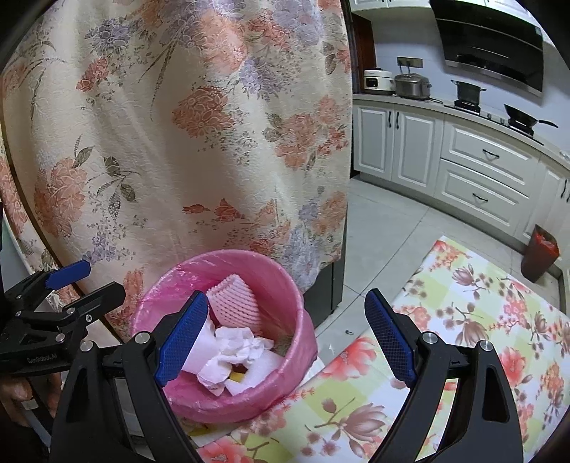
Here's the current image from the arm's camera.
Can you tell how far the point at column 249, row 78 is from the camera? 27.0 cm
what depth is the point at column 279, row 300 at 34.5 cm
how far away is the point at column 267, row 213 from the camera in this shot 36.5 cm
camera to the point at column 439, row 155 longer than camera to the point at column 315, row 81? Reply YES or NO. YES
